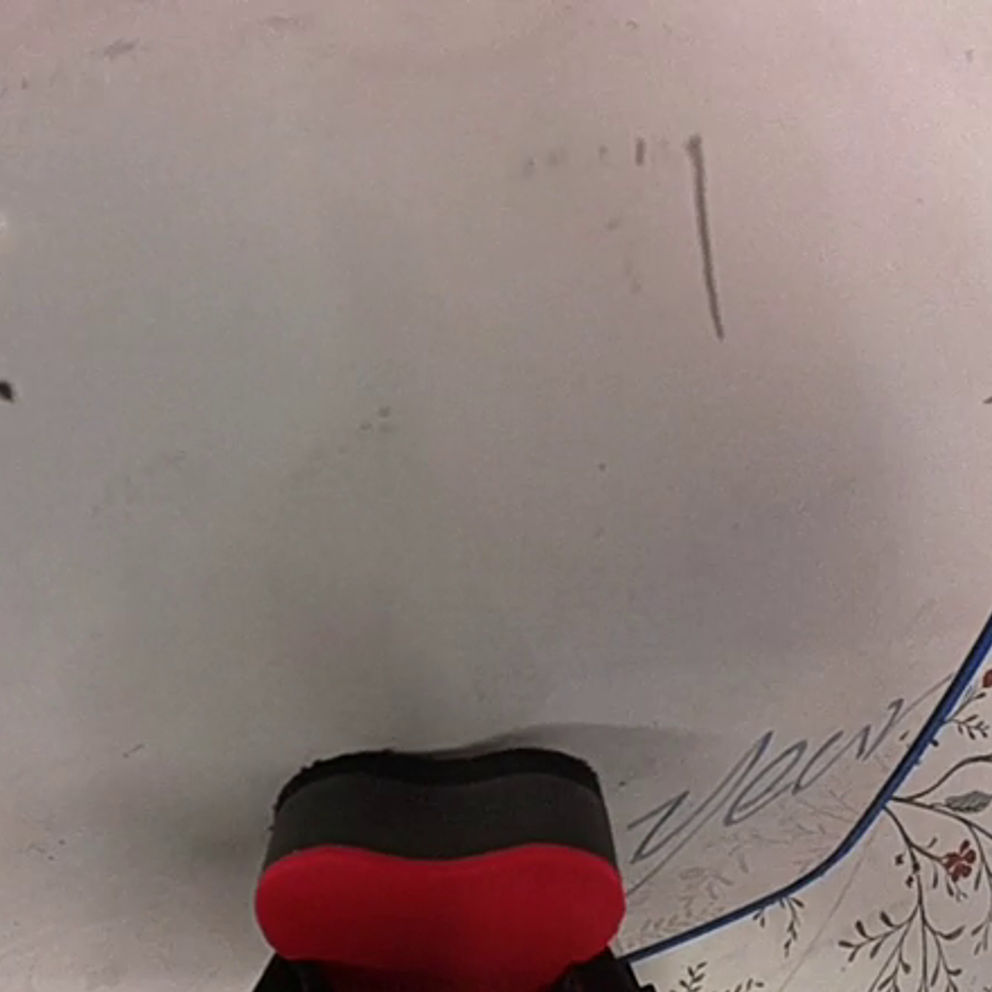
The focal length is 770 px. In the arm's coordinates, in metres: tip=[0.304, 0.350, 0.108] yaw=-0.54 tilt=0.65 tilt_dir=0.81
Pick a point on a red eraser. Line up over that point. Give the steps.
Red eraser: pixel (440, 880)
Spot straight below the gripper: (442, 930)
Error right in the image: about -0.004 m
Error up in the image: about 0.014 m
Image right, in the arm's axes = (cos(yaw), sin(yaw)) = (cos(-0.54), sin(-0.54)) = (0.858, -0.514)
Image up, in the arm's axes = (-sin(yaw), cos(yaw)) = (0.514, 0.858)
Move = error right * image right + error up * image up = -0.004 * (0.858, -0.514) + 0.014 * (0.514, 0.858) = (0.004, 0.014) m
New position = tip + move = (0.304, 0.350) + (0.004, 0.014) = (0.308, 0.364) m
Length of the move = sqrt(0.004^2 + 0.014^2) = 0.015 m
Lined up to begin with (within 0.02 m)? 0.015 < 0.02, so yes
